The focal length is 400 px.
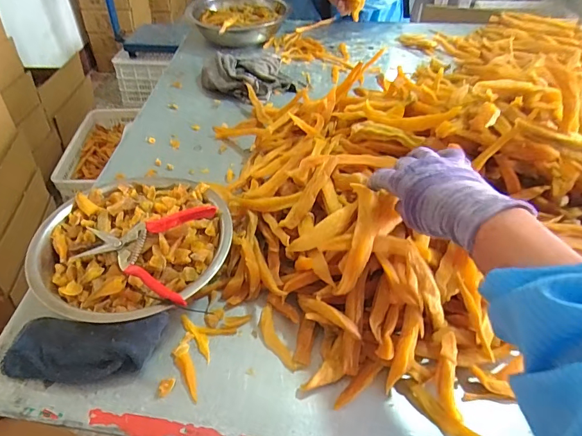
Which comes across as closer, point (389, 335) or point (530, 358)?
point (530, 358)

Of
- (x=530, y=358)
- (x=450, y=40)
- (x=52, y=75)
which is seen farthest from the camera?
(x=52, y=75)

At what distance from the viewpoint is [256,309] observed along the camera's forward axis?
1.737ft

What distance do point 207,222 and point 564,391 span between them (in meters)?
0.406

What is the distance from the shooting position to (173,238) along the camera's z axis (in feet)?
1.685

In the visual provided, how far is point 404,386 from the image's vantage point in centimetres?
47.7

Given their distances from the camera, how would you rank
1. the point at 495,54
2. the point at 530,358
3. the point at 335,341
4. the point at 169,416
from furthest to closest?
the point at 495,54 → the point at 335,341 → the point at 169,416 → the point at 530,358

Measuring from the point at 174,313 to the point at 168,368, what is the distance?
7.5 cm

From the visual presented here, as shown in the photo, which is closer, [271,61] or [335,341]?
[335,341]

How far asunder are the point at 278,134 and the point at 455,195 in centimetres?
44.5

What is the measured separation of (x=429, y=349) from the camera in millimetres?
484

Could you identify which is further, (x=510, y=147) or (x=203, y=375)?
(x=510, y=147)

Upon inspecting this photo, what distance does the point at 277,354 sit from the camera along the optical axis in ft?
1.593

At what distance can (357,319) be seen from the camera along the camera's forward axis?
482 millimetres

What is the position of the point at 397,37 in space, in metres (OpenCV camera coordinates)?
(0.292, -0.508, 1.166)

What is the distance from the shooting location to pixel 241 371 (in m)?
0.467

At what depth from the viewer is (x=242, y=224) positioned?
0.598m

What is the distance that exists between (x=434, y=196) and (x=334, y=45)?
864mm

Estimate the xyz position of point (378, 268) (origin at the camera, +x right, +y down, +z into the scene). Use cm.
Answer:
(10.1, 6.0, 50.2)

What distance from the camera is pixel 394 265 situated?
50.3cm

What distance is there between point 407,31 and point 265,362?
1.079 m

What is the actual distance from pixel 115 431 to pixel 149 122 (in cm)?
61.6

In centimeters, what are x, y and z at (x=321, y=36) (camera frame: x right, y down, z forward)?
(8.4, -52.9, 118.0)
